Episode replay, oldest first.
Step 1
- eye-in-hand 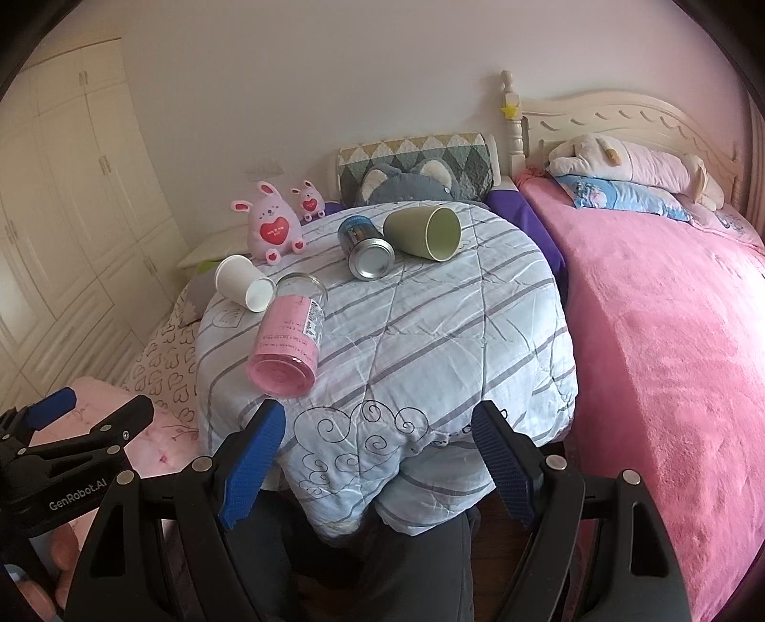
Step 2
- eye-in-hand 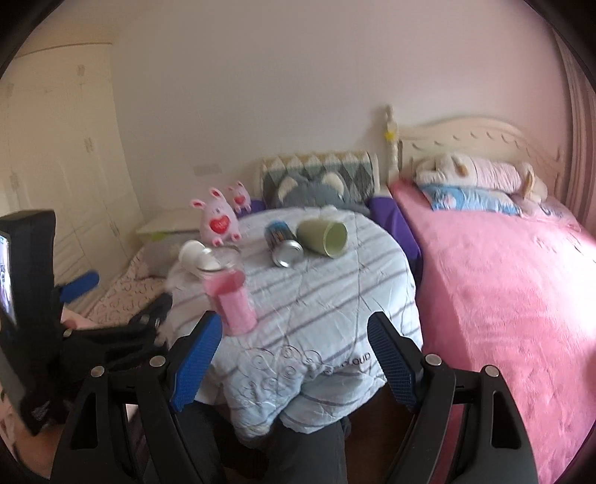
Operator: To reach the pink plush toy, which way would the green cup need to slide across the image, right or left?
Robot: left
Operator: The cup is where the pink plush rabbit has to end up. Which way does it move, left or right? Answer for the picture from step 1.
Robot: right
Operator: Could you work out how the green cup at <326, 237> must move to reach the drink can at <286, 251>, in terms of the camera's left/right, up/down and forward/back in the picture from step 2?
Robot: left 0.083 m, then down 0.029 m, then back 0.015 m
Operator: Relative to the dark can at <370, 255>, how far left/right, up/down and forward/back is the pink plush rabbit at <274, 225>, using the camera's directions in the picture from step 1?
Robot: left 0.183 m, then up 0.096 m, then forward 0.124 m
